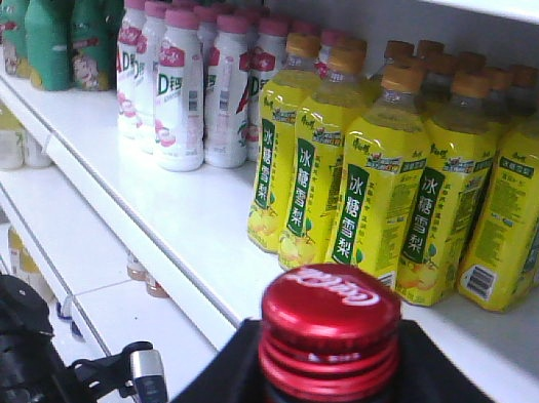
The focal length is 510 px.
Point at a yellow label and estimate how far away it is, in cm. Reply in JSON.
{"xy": [459, 163], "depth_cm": 42.4}
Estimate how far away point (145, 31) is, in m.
0.656
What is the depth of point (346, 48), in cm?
43.4
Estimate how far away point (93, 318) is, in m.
0.804
